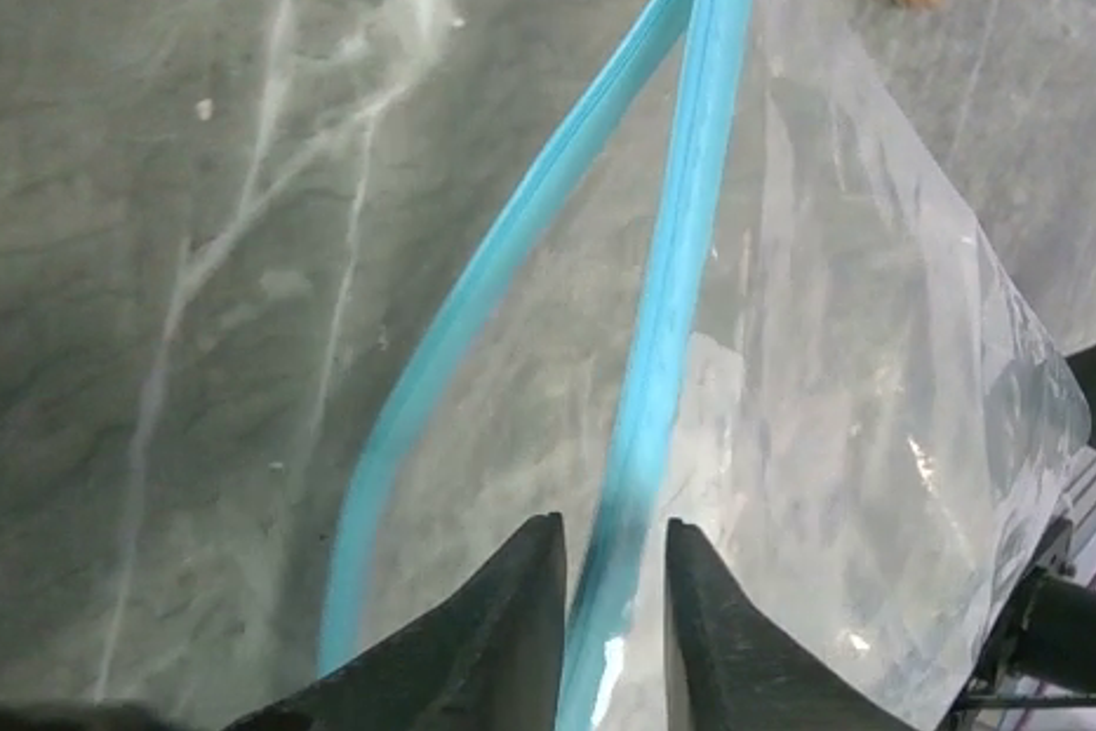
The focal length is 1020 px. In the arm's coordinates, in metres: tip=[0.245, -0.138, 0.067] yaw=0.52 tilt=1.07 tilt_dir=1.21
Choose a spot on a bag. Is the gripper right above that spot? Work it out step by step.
Bag: pixel (822, 405)
Going straight down, the gripper lands at: (606, 539)
Error right in the picture ≈ 0.185 m
Error up in the picture ≈ -0.031 m, after correcting for the viewing angle (in raw pixels, the point is above the landing spot)
Picture right, in the arm's axes = (cos(yaw), sin(yaw)) = (cos(0.52), sin(0.52)) = (0.868, 0.497)
Picture up, in the arm's axes = (-sin(yaw), cos(yaw)) = (-0.497, 0.868)
Move = error right × picture right + error up × picture up = 0.185 × (0.868, 0.497) + (-0.031) × (-0.497, 0.868) = (0.176, 0.065) m
Target = tip + move = (0.245, -0.138) + (0.176, 0.065) = (0.421, -0.073) m
Distance to move = √(0.176² + 0.065²) = 0.188 m
Lined up (within 0.02 m)? 0.188 ≥ 0.02, so no
